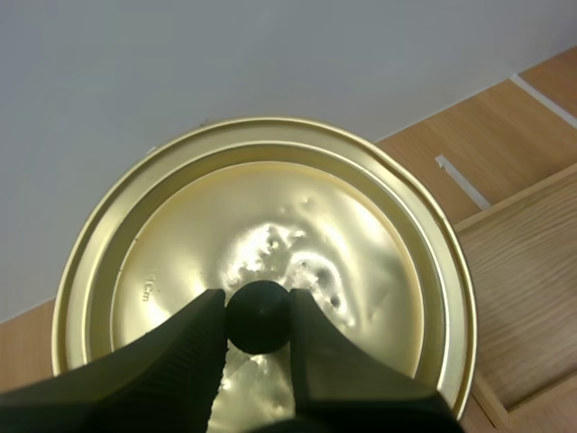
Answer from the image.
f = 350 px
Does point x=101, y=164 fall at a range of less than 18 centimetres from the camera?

no

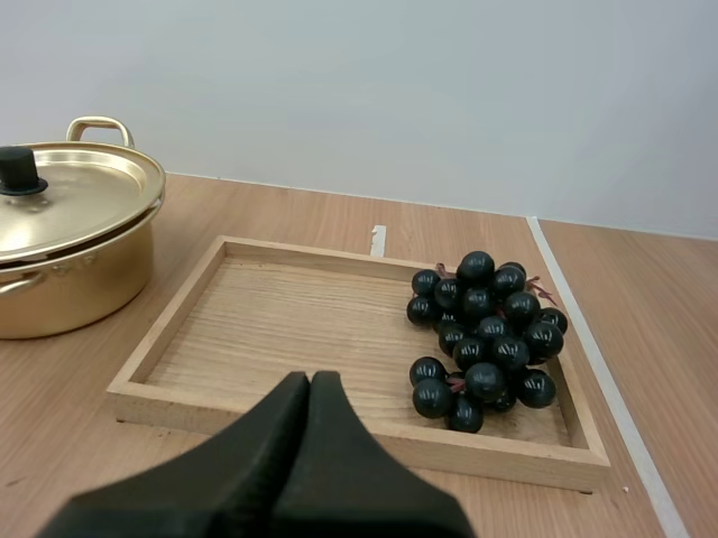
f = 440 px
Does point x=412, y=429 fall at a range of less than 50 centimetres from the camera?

yes

